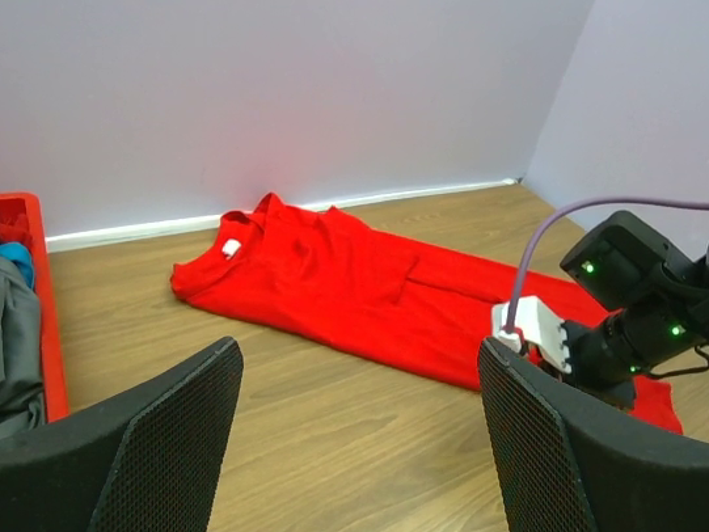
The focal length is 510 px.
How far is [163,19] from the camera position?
23.34 inches

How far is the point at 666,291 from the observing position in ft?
1.279

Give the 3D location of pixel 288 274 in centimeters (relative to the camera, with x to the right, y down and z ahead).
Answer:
(-8.4, 1.1, 66.9)

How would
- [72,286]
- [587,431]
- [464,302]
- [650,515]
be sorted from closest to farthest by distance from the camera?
1. [650,515]
2. [587,431]
3. [72,286]
4. [464,302]

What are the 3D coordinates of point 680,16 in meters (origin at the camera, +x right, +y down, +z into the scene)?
(0.498, -0.381, 0.765)

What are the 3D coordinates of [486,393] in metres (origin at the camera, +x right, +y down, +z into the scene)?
(0.037, 0.035, 0.140)

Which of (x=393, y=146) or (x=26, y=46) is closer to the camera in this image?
(x=26, y=46)

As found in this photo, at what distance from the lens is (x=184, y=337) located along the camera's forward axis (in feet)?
1.880

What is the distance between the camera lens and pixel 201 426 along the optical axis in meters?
0.118

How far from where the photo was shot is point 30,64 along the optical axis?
56.0 centimetres

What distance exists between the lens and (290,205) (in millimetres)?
837

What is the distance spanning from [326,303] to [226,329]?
0.125 meters

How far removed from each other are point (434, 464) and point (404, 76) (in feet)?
1.875

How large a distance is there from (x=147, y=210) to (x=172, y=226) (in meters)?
0.038

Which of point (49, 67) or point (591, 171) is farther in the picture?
point (591, 171)

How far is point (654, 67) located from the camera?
81.0cm

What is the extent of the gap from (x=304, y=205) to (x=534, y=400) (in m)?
0.773

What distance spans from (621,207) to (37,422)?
2.979 ft

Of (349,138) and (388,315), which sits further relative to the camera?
(349,138)

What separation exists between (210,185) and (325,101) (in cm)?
20.6

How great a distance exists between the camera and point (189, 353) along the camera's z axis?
55.7cm

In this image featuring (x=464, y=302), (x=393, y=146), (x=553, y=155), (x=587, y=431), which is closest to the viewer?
(x=587, y=431)

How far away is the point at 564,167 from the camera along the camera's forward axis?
99.6 centimetres
